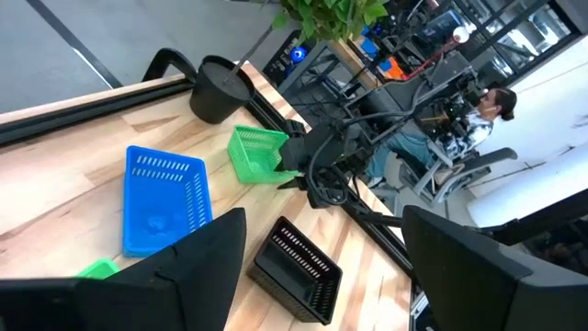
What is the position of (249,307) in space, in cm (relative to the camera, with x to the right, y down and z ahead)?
(-7.2, 21.3, 45.4)

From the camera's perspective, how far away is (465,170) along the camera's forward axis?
8.263 ft

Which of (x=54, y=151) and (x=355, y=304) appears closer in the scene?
(x=54, y=151)

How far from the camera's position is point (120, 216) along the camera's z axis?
405mm

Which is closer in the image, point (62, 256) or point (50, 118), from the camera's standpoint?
point (62, 256)

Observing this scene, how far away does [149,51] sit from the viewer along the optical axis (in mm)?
2051

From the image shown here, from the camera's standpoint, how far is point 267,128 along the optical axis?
776 mm

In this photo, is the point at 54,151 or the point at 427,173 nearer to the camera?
the point at 54,151

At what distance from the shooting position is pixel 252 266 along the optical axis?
460mm

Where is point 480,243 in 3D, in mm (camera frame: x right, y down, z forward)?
(46, 18, 73)

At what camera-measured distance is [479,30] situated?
11.713 feet

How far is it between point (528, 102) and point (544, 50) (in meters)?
0.707

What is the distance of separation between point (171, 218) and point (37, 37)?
176.0 centimetres

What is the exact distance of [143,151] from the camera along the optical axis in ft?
1.392

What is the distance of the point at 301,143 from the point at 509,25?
4.510 metres

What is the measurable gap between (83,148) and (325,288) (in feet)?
1.466

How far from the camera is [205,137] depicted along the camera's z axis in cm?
60.6
